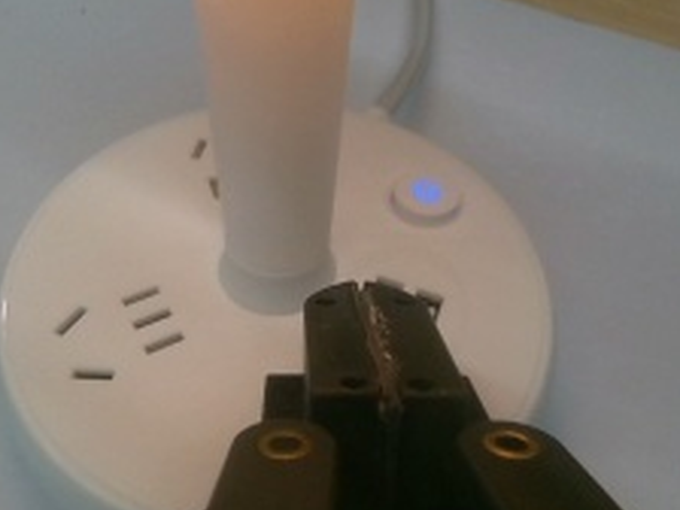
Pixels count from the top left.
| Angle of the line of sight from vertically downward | 41° |
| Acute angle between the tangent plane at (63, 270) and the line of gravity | 88° |
